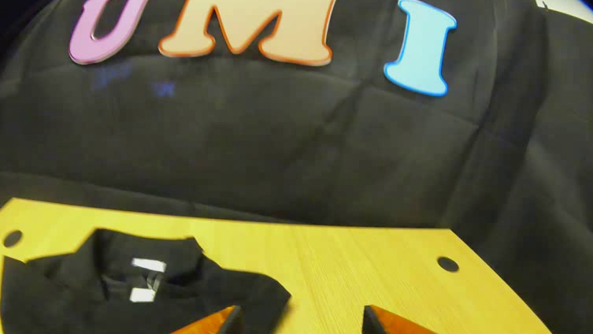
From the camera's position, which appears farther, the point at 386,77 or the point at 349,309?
the point at 386,77

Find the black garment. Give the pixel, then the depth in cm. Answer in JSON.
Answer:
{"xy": [119, 306], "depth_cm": 18.5}

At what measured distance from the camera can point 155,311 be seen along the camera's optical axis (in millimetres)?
198

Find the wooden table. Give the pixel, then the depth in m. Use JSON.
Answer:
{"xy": [403, 291], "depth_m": 0.310}

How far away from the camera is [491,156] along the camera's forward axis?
16.26 inches

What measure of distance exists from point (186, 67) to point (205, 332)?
1.664 feet

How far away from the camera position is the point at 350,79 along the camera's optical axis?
48.1 centimetres

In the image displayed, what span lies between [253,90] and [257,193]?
0.247 metres

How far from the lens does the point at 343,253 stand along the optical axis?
388 millimetres

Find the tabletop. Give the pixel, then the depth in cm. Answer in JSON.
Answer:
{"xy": [356, 267], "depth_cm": 35.7}

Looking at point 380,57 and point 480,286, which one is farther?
point 380,57

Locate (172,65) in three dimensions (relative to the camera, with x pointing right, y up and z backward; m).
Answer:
(-0.252, 0.248, -0.432)

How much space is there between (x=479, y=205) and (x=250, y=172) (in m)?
0.507

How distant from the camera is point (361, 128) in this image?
49.5 cm

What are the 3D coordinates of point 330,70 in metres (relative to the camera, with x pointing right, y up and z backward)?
(0.065, 0.226, -0.472)

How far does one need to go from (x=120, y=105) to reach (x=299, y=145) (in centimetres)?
42.3

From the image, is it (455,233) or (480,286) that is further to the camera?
(455,233)

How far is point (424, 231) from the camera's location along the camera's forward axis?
508 millimetres

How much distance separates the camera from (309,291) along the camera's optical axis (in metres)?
0.293

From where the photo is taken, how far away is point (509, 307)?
27.3 centimetres
